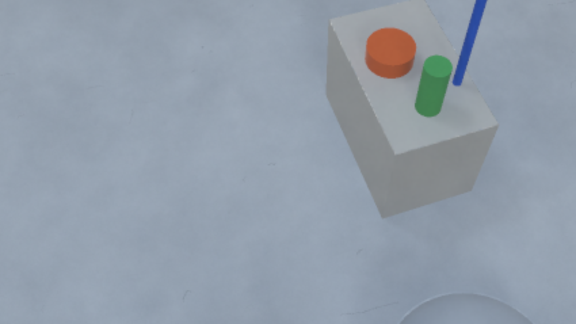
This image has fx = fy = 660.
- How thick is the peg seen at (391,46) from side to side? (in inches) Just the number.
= 1.1
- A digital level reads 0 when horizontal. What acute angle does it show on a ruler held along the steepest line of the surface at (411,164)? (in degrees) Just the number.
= 90
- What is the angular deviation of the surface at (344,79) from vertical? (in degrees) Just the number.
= 0
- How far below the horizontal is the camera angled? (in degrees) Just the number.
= 57
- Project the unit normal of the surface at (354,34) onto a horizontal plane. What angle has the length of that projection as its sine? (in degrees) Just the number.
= 0
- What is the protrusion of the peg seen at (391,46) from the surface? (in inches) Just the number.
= 0.4
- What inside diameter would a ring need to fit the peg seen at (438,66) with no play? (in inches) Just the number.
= 0.6
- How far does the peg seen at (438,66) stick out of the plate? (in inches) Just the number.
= 1.3
